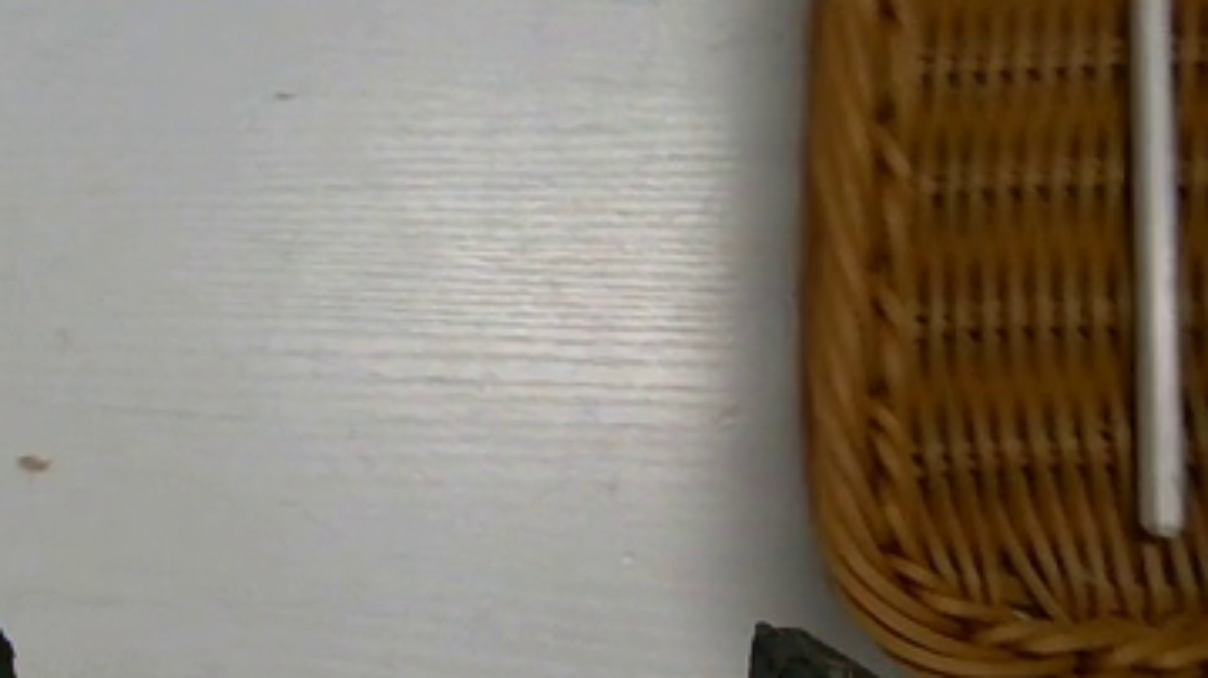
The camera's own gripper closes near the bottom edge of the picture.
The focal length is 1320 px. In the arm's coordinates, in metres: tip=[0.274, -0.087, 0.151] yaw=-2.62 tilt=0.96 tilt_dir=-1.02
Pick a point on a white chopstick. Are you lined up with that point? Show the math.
White chopstick: at (1152, 92)
Going straight down, the gripper lands at: (427, 629)
Gap right in the picture ≈ 0.151 m
Gap up in the picture ≈ 0.110 m
Picture right, in the arm's axes = (cos(yaw), sin(yaw)) = (cos(-2.62), sin(-2.62)) = (-0.867, -0.498)
Picture up, in the arm's axes = (-sin(yaw), cos(yaw)) = (0.498, -0.867)
Move = gap right * picture right + gap up * picture up = 0.151 * (-0.867, -0.498) + 0.110 * (0.498, -0.867) = (-0.076, -0.171) m
Goal = tip + move = (0.274, -0.087) + (-0.076, -0.171) = (0.198, -0.258) m
Distance to move = sqrt((-0.076)^2 + (-0.171)^2) = 0.187 m
Lined up (within 0.02 m)? 0.187 >= 0.02, so no
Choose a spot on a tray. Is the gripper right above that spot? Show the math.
Tray: at (884, 360)
Going straight down, the gripper lands at: (427, 629)
Gap right in the picture ≈ 0.081 m
Gap up in the picture ≈ 0.047 m
Picture right, in the arm's axes = (cos(yaw), sin(yaw)) = (cos(-2.62), sin(-2.62)) = (-0.867, -0.498)
Picture up, in the arm's axes = (-sin(yaw), cos(yaw)) = (0.498, -0.867)
Move = gap right * picture right + gap up * picture up = 0.081 * (-0.867, -0.498) + 0.047 * (0.498, -0.867) = (-0.047, -0.081) m
Goal = tip + move = (0.274, -0.087) + (-0.047, -0.081) = (0.227, -0.168) m
Distance to move = sqrt((-0.047)^2 + (-0.081)^2) = 0.094 m
Lined up (within 0.02 m)? 0.094 >= 0.02, so no
